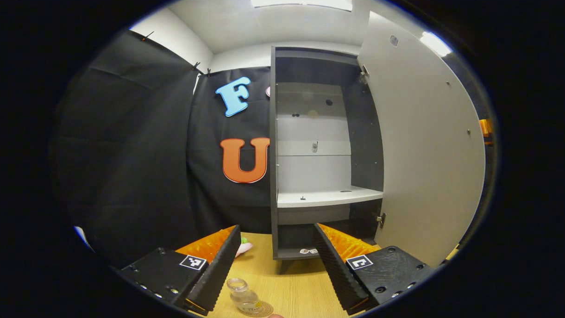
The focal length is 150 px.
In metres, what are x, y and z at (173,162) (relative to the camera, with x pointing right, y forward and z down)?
(-0.621, 0.684, 0.020)

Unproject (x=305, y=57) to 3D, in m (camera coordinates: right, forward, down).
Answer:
(0.083, 0.401, -0.408)

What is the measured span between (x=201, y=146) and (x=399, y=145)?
0.955m

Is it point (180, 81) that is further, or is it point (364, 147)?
point (180, 81)

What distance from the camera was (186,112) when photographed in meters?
0.756

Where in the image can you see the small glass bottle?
(243,296)

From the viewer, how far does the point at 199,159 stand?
0.803 meters

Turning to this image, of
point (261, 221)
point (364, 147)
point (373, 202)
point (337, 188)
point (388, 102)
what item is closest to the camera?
point (388, 102)

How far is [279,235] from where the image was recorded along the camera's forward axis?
49.5cm

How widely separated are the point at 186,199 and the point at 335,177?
0.848 metres

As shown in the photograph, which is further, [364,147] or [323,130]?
[323,130]

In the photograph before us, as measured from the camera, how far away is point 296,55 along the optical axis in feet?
1.310

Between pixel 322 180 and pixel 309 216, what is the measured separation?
206mm

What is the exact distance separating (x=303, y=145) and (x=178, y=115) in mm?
763

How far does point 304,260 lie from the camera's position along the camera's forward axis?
468mm

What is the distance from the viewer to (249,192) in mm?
816

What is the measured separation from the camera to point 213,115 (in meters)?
0.845

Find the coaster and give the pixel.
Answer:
(265, 312)

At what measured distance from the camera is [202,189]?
0.819m
